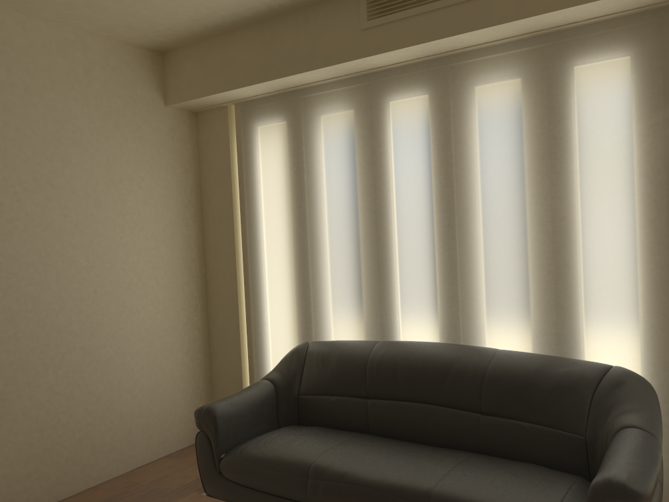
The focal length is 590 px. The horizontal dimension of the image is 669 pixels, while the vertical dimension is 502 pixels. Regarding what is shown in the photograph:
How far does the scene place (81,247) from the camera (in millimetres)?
3849

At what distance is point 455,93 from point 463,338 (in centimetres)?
145

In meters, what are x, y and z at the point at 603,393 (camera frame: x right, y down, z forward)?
(1.26, 0.67, 2.77)

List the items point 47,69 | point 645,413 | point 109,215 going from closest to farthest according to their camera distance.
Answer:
point 645,413 < point 47,69 < point 109,215

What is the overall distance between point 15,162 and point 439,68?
2579 mm

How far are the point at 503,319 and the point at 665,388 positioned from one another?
0.86 metres

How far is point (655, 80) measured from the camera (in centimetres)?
287

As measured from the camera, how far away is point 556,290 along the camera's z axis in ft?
10.5

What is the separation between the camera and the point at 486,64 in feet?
10.9

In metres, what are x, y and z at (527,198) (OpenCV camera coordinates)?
(1.06, -0.29, 3.25)

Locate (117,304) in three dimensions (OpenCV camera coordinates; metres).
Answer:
(-1.49, 0.37, 4.06)

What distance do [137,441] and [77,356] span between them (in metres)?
0.81

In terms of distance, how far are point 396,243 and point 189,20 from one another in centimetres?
196

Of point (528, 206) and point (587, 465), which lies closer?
point (587, 465)

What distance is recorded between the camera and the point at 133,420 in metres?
4.15

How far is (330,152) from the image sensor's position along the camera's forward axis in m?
3.97

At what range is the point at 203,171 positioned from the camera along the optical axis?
468cm

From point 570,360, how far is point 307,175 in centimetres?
208

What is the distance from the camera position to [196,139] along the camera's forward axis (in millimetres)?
4694

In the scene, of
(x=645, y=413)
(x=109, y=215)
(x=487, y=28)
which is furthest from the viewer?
(x=109, y=215)

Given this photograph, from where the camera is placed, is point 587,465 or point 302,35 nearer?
point 587,465

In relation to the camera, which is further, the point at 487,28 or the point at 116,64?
the point at 116,64

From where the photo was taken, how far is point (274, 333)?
4.33m
